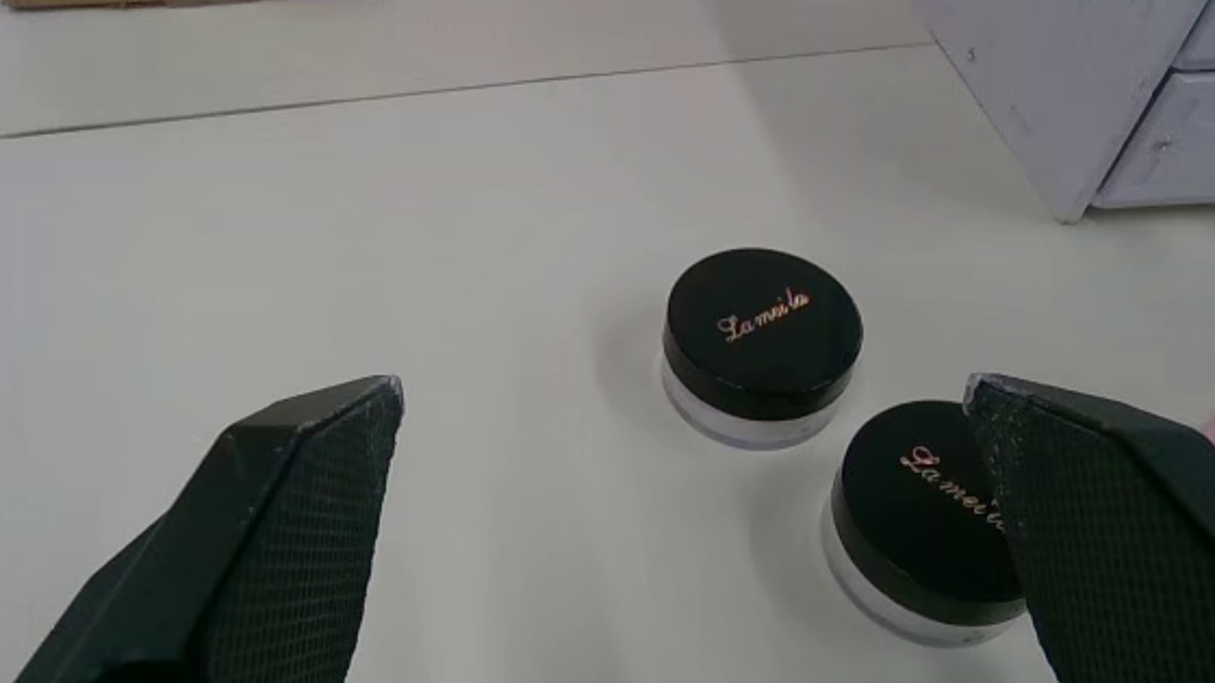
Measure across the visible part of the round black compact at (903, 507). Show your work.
True size ≈ 5.2 cm
Endpoints: (873, 419), (951, 645)
Size in pixels = √((951 - 873)² + (645 - 419)²) = 239 px
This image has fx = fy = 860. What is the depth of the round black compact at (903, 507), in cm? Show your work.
Depth = focal length × true size / size in pixels = 860 × 5.2 / 239 = 18.7 cm
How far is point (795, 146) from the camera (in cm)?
31.3
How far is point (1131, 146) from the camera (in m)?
0.26
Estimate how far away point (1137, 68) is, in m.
0.24
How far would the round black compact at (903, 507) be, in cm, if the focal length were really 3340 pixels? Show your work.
Depth = focal length × true size / size in pixels = 3340 × 5.2 / 239 = 72.7 cm
